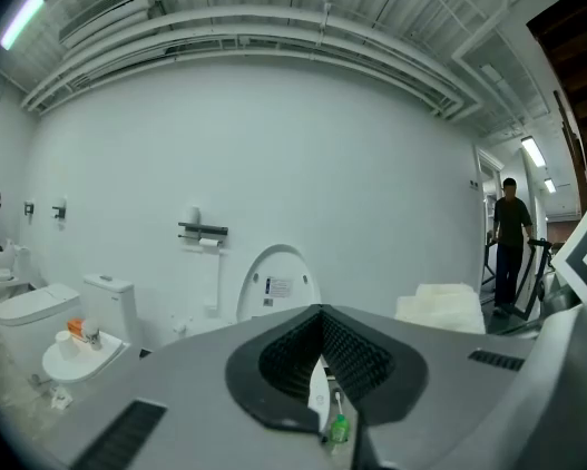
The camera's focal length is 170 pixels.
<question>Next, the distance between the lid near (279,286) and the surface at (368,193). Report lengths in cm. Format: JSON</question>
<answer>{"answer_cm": 87.8}</answer>
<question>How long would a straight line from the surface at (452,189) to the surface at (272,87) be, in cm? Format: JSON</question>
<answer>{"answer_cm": 192.8}</answer>
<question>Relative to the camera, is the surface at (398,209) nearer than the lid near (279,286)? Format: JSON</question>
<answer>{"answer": false}</answer>
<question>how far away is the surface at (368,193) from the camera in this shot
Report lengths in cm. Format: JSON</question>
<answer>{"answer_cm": 111.6}</answer>
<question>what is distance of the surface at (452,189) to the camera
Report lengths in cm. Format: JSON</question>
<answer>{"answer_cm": 120.1}</answer>
